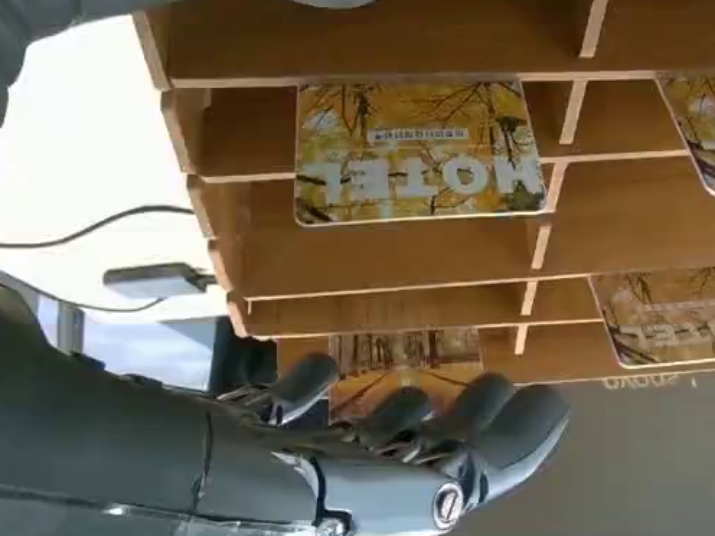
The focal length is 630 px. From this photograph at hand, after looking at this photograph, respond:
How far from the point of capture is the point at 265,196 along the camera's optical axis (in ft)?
0.730

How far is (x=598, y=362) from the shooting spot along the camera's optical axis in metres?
0.241

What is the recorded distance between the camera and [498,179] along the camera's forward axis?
0.134 m

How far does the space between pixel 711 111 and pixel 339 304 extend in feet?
0.447

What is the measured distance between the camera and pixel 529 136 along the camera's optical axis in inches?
5.51

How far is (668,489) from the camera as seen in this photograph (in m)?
0.348

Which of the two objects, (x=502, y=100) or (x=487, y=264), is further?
(x=487, y=264)

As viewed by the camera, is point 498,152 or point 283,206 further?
point 283,206

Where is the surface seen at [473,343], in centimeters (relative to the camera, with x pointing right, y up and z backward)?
(4.3, -2.8, -22.4)

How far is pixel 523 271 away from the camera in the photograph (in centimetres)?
20.1

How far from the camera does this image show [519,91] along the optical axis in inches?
5.80

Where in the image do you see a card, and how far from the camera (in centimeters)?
(395, 355), 22.4 centimeters

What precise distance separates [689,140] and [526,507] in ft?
0.900

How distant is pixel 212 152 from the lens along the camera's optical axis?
0.572 feet

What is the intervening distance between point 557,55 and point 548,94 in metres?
0.026

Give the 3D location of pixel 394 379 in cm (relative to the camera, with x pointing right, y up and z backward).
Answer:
(1.3, -3.9, -21.9)

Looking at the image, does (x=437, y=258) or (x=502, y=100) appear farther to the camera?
(x=437, y=258)

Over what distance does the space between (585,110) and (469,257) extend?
6.0cm
